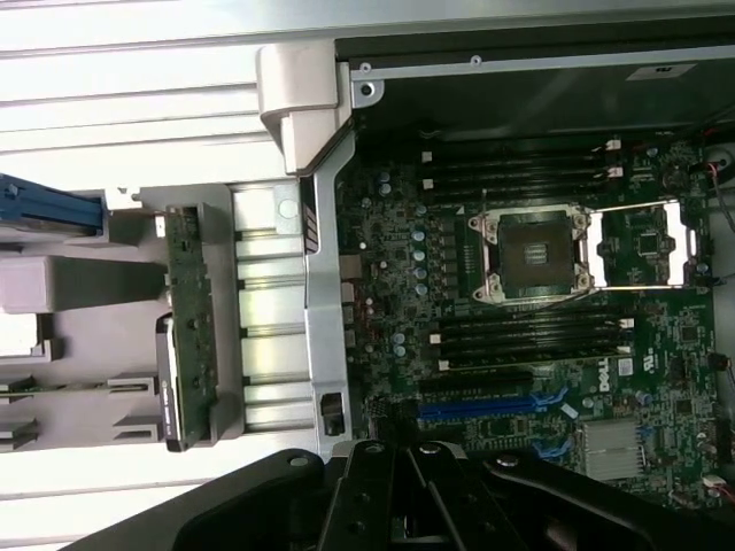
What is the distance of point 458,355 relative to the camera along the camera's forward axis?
0.348 m

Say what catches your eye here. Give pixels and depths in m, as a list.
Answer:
- gpu (191, 332): 0.310 m
- motherboard (516, 344): 0.352 m

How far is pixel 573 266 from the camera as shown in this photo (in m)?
0.352

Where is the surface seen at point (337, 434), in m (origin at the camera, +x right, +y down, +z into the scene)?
(-0.013, 0.069, 0.203)

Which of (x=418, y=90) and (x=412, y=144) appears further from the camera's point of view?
(x=412, y=144)

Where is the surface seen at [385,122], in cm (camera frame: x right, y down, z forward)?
(1.2, -10.2, 29.1)

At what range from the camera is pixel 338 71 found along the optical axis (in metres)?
0.202

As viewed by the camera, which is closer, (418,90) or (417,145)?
(418,90)

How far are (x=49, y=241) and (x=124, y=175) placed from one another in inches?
3.04

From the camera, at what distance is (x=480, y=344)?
1.153ft

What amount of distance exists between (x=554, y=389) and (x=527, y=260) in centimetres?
10.6

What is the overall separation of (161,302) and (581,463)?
14.26 inches

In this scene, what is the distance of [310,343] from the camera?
20.3cm

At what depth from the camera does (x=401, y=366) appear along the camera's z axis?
354mm

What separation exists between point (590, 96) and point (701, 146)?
150 millimetres

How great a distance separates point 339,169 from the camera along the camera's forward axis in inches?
8.54

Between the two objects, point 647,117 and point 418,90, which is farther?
point 647,117

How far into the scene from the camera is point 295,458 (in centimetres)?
10.2
